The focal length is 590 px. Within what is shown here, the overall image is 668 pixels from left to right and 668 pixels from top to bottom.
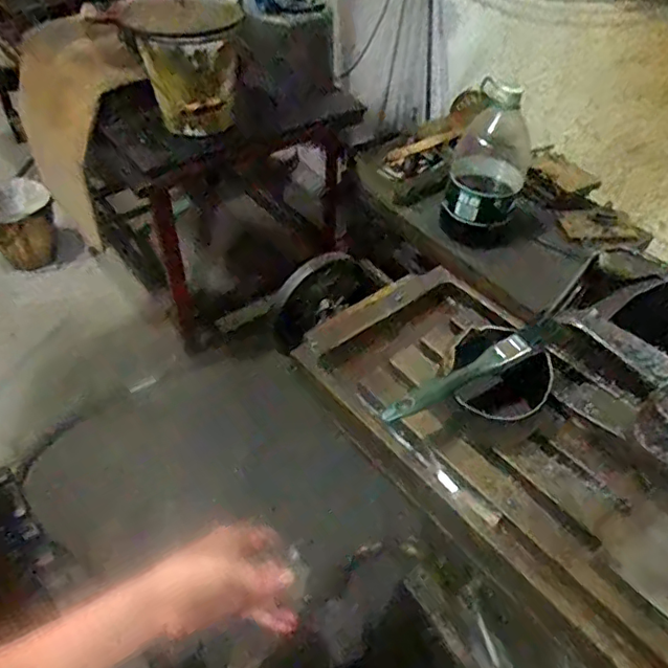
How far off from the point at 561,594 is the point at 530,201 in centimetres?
115.8

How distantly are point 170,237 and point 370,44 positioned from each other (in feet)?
3.27

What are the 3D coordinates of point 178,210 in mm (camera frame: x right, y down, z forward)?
(-512, -405, 1946)

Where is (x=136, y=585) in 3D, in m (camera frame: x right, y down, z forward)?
(-0.144, 0.184, 0.428)

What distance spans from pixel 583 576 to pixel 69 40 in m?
1.85

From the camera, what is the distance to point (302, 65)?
1.50 meters

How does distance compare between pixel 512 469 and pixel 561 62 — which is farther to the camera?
pixel 561 62

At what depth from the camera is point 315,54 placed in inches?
59.17

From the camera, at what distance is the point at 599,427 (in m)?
0.56

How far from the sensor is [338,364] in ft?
2.27

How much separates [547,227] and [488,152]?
0.840ft

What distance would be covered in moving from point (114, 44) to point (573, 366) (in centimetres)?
165.0

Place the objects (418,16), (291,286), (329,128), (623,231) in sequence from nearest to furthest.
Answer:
(291,286) → (623,231) → (329,128) → (418,16)

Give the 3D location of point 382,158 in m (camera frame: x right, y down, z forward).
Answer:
(0.137, -0.493, 1.663)

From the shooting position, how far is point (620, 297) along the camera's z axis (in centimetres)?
71.0

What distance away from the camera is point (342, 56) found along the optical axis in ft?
6.77

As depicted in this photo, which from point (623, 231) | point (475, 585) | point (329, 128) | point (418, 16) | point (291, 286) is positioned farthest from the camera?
point (418, 16)

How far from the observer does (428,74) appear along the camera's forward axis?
6.842ft

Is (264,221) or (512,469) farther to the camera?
(264,221)

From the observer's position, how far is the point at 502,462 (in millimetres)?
558

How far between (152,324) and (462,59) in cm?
134.1

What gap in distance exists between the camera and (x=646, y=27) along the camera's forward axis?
146.8 centimetres

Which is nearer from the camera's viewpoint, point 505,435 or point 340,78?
point 505,435
